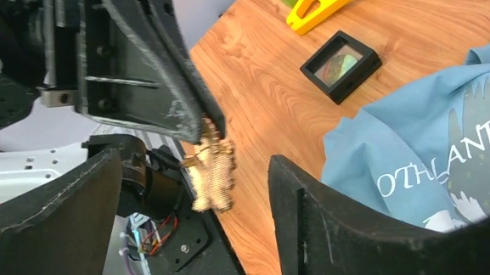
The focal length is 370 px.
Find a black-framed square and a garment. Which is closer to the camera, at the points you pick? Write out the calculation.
Black-framed square: pixel (345, 61), depth ≈ 43.0 cm
Garment: pixel (450, 154), depth ≈ 26.3 cm
Depths: 26.3 < 43.0
Answer: garment
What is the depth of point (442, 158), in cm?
26.5
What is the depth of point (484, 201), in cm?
25.6
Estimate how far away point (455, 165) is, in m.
0.262
